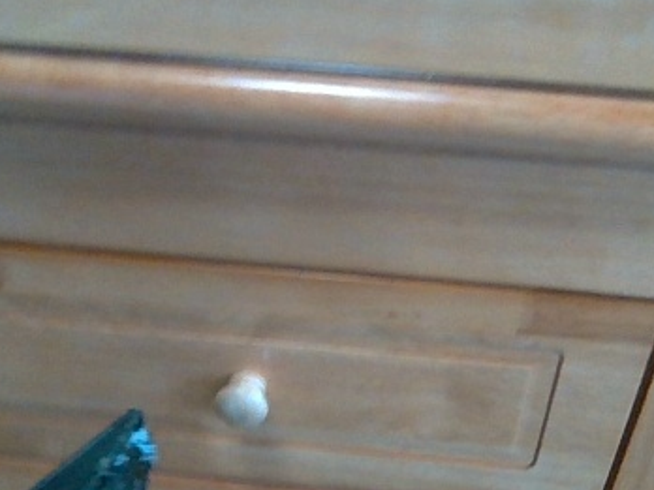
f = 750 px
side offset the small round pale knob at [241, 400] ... Left: 64 millimeters
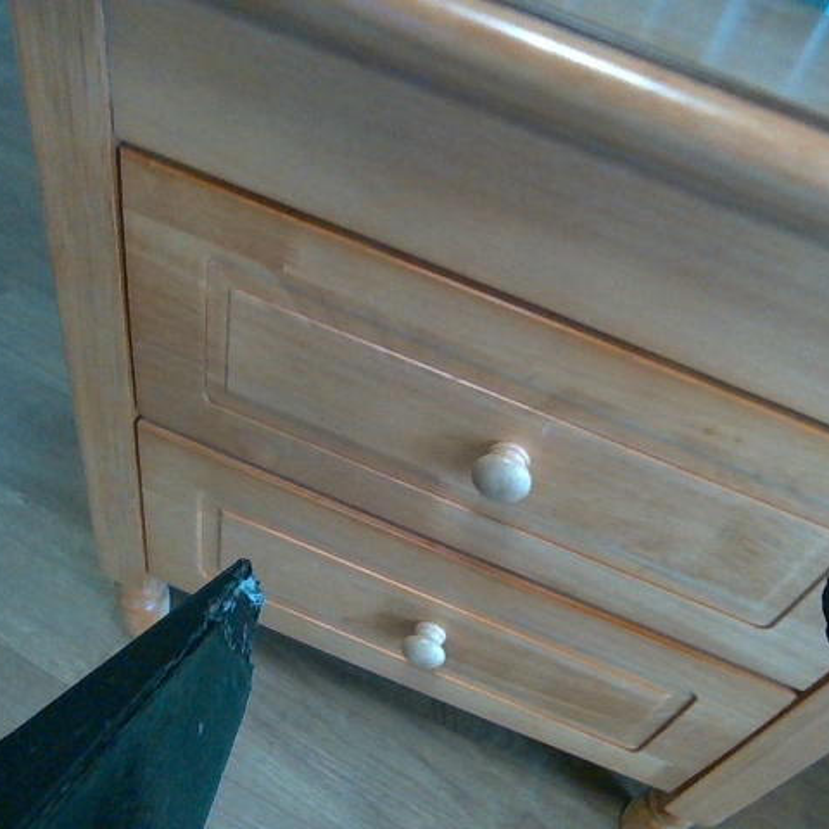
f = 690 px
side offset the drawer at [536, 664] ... Right: 27 millimeters
